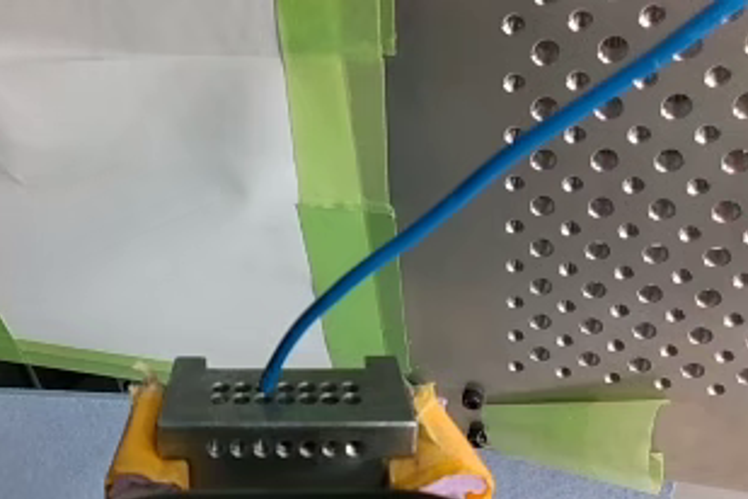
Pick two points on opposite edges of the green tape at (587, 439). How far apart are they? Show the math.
Physical size ≈ 7.2 cm
Edges: (492, 446), (649, 446)
Apparent size = 649 − 492 = 157 px
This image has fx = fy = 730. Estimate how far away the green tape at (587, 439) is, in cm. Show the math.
Depth = focal length × physical size / apparent size = 730 × 7.2 / 157 = 33.5 cm
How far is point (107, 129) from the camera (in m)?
0.343
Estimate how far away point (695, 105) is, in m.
0.233
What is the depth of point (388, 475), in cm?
12.1
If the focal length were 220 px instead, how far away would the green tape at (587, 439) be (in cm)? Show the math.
Depth = focal length × physical size / apparent size = 220 × 7.2 / 157 = 10.1 cm
